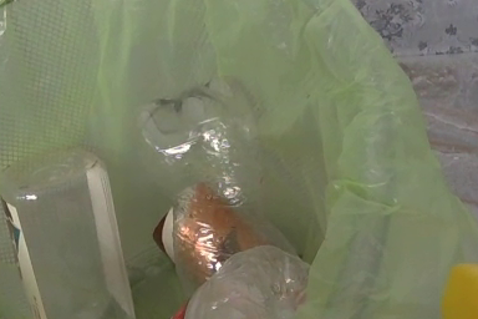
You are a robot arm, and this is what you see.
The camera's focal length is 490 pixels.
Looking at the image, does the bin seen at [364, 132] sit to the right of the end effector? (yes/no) Yes
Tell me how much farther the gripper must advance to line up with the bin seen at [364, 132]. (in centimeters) 4.3 cm
